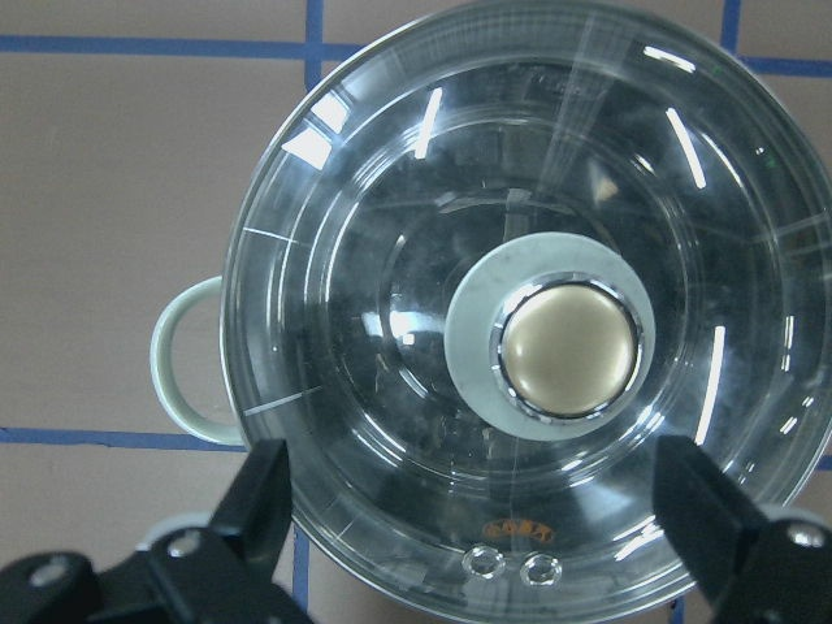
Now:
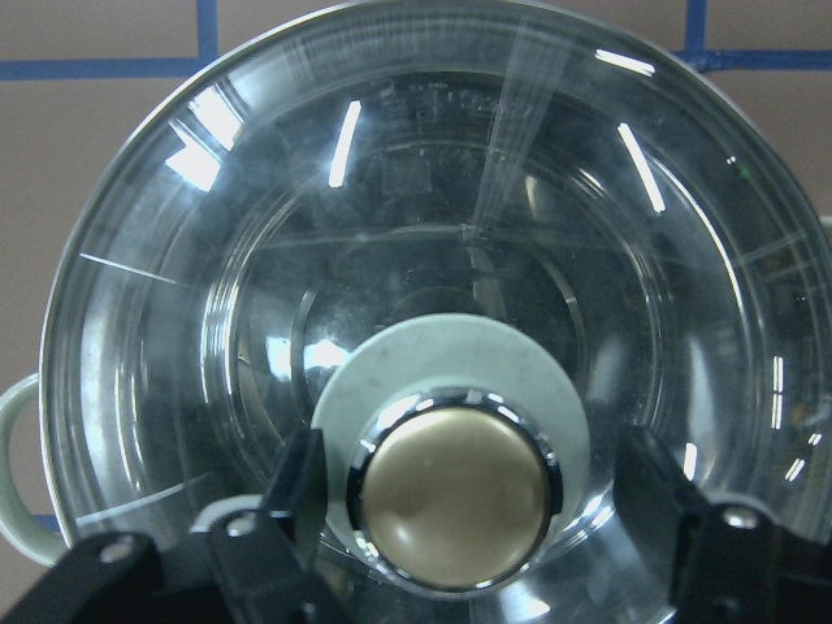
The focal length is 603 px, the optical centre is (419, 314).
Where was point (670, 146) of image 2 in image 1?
[717, 126]
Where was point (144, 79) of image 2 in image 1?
[257, 60]
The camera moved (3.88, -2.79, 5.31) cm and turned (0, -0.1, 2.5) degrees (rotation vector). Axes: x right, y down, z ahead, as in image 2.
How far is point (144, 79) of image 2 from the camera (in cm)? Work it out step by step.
Match in image 1: (257, 60)
Lens distortion: small
Corrected for the turn = (257, 60) rotated by (0, 0.1, -2.5) degrees = (247, 67)
Parallax in x = 247 - 144 = 103 px
Pixels from centre = 247 - 419 = -172 px
Depth = (focal length * move right - pixels from centre * move ahead) / parallax = (603 * 3.88 - (-172) * 5.31) / 103 = (2339.64 - (-913.32)) / 103 = 3252.96 / 103 = 31.6 cm
